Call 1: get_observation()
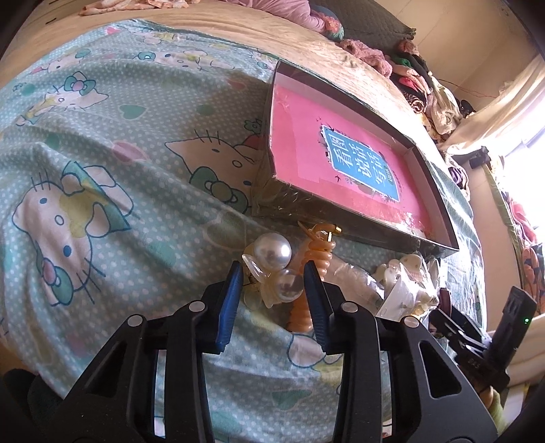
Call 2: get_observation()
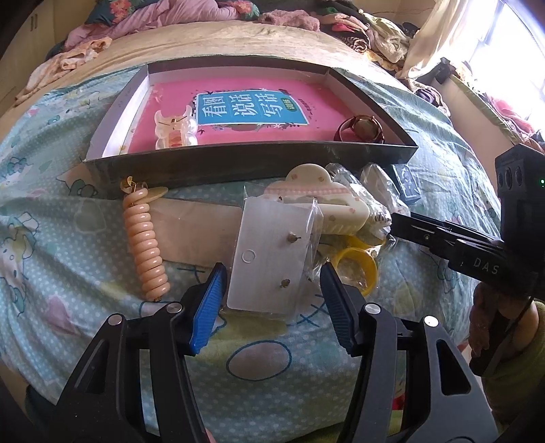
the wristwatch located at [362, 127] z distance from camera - 8.3 in
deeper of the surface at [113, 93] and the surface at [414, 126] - The surface at [414, 126]
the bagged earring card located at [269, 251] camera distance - 4.3 in
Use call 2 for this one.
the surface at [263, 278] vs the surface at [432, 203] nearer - The surface at [263, 278]
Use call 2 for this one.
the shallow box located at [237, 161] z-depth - 5.3 in
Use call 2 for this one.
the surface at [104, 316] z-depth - 3.4 in
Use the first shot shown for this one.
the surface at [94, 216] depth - 3.7 in
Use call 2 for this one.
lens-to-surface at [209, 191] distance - 5.8 in
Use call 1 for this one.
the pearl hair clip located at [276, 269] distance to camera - 4.3 in
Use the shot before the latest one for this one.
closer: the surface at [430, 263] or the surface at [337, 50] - The surface at [430, 263]
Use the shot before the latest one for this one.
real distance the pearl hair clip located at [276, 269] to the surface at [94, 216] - 4.5 in
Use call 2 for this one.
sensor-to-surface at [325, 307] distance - 4.8 in
